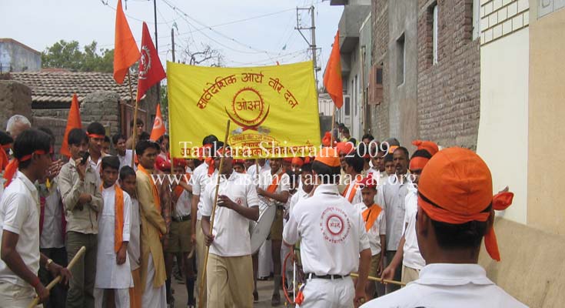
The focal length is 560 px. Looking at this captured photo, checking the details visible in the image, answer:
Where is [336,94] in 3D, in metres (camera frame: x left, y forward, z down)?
(-0.79, 8.23, -0.88)

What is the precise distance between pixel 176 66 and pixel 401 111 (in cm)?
674

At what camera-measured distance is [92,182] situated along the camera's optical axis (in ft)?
18.5

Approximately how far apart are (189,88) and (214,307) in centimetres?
305

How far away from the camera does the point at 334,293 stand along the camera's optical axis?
4.20 m

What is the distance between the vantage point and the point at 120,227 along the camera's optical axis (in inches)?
227

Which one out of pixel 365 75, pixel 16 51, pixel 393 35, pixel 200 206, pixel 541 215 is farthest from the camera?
pixel 16 51

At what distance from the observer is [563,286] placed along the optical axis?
438cm

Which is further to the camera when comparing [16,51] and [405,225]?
[16,51]

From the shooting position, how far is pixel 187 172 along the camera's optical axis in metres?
8.73

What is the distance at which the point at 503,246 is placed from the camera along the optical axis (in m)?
5.80

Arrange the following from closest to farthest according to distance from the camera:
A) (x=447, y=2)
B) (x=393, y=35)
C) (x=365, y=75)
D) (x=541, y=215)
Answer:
1. (x=541, y=215)
2. (x=447, y=2)
3. (x=393, y=35)
4. (x=365, y=75)

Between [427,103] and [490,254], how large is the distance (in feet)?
28.8

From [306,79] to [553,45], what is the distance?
3.40 meters

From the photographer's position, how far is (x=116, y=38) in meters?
7.20

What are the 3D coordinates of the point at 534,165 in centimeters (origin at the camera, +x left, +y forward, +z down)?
(-248, 548, 11)

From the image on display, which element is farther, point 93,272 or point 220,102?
point 220,102

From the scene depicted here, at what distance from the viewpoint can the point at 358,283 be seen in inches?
176

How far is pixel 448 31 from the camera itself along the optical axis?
912 centimetres

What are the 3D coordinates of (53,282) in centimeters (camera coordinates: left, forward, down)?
(164, 399, 92)

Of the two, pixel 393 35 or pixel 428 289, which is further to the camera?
pixel 393 35

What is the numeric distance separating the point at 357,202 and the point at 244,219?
1402 millimetres

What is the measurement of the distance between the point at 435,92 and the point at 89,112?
27.9ft
